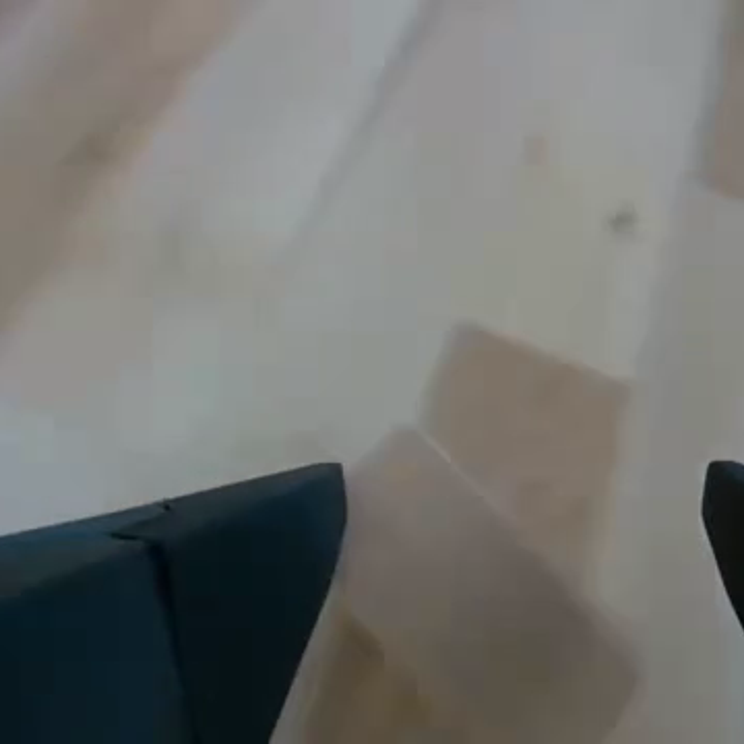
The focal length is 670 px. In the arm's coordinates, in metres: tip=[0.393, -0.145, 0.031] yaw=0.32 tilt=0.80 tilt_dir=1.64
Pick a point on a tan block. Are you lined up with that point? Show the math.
Tan block: pixel (482, 590)
Where the gripper would land if it went straight down: (461, 538)
Offset right in the image ≈ 0.005 m
Offset up in the image ≈ -0.011 m
Image right, in the arm's axes = (cos(yaw), sin(yaw)) = (cos(0.32), sin(0.32)) = (0.949, 0.315)
Image up, in the arm's axes = (-sin(yaw), cos(yaw)) = (-0.315, 0.949)
Move = offset right × image right + offset up × image up = 0.005 × (0.949, 0.315) + (-0.011) × (-0.315, 0.949) = (0.008, -0.009) m
New position = tip + move = (0.393, -0.145) + (0.008, -0.009) = (0.401, -0.154) m
Distance to move = √(0.008² + (-0.009)²) = 0.012 m
Lined up (within 0.02 m)? 0.012 < 0.02, so yes
